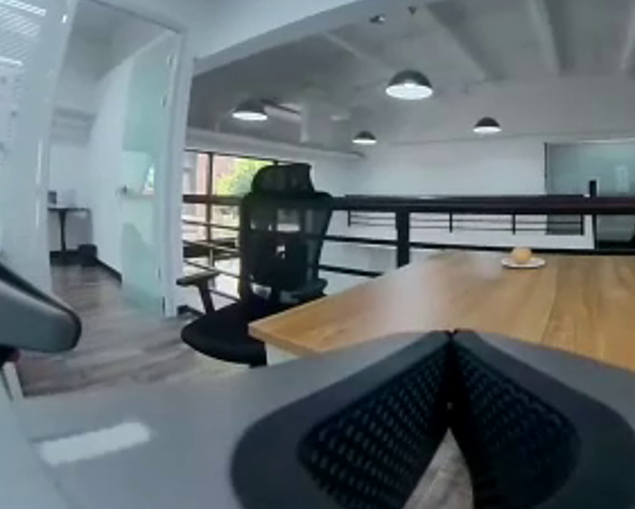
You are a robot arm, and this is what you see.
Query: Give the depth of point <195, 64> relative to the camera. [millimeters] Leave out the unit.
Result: 3013
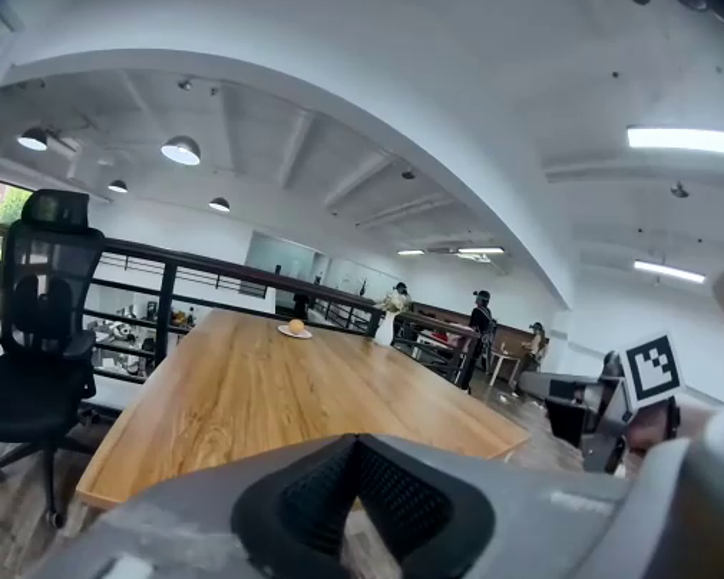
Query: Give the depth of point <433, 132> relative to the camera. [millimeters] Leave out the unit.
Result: 1516
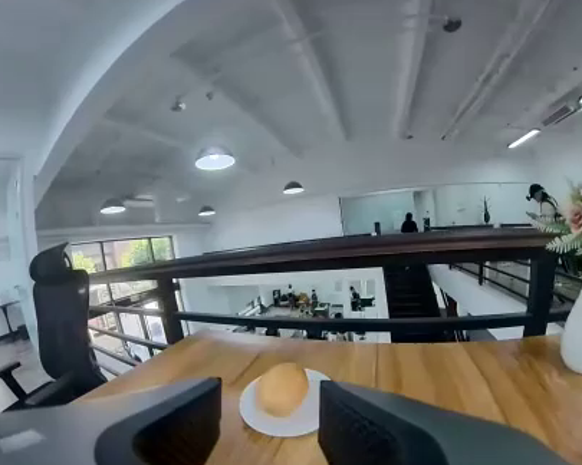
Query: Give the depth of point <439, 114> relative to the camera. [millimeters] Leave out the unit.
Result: 4079
